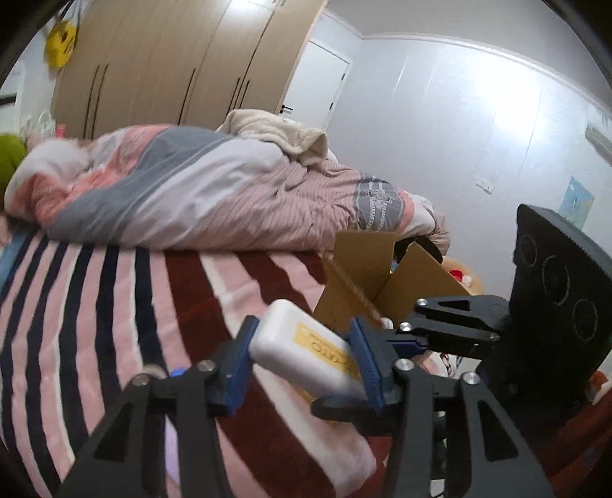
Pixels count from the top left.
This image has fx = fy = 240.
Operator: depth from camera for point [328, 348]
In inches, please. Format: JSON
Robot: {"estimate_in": 4.2}
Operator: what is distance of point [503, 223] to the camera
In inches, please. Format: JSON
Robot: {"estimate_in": 54.6}
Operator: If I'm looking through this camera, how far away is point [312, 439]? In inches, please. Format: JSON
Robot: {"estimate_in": 8.9}
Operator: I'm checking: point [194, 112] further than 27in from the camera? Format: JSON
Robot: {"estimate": true}
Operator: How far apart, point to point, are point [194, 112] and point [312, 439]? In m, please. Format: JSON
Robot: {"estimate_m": 2.140}
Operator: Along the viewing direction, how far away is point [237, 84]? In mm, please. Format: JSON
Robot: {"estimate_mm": 1542}
